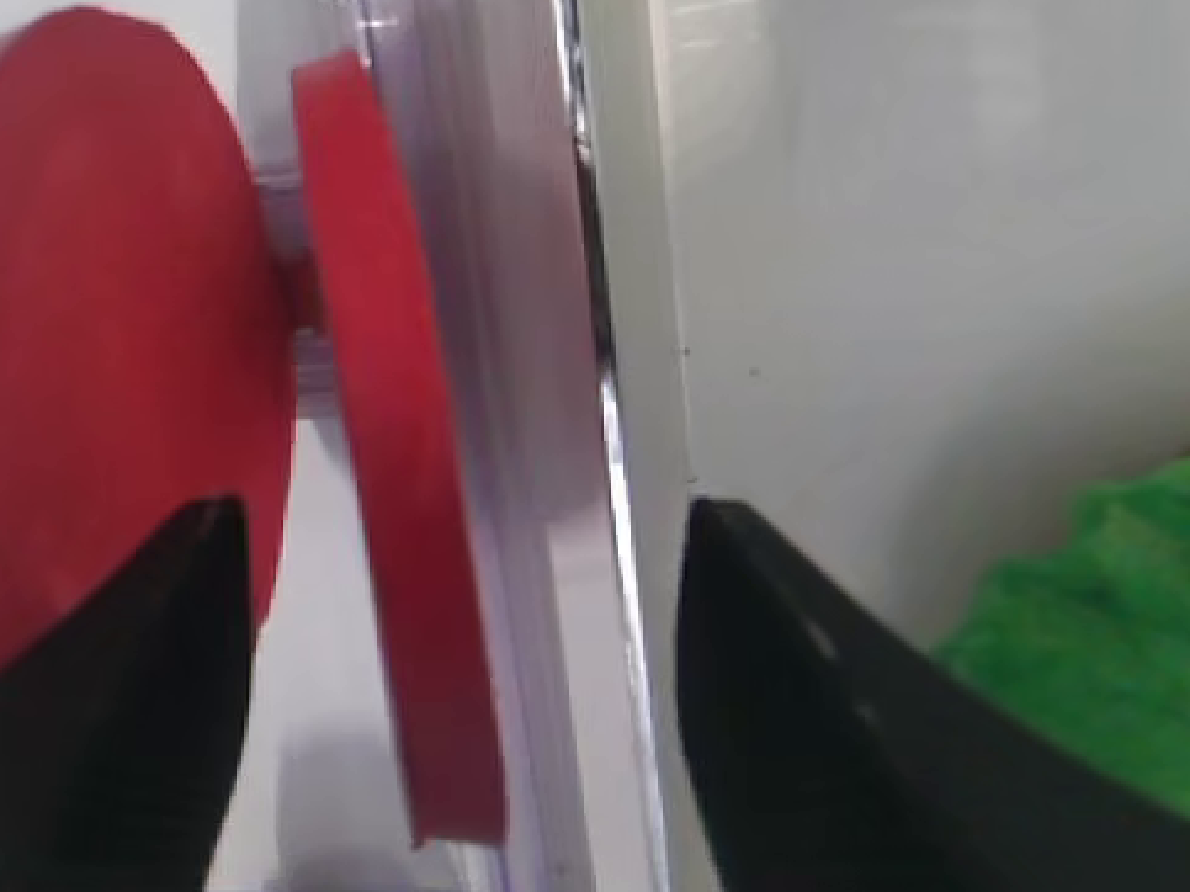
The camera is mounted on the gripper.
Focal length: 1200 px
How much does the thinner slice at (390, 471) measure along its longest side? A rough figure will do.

Approximately 0.07 m.

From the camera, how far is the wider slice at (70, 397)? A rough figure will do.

That's 0.11 m.

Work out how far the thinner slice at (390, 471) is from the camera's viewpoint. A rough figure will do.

About 0.10 m from the camera.

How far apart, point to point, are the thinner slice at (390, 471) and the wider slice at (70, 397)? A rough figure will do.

Looks like 0.03 m.

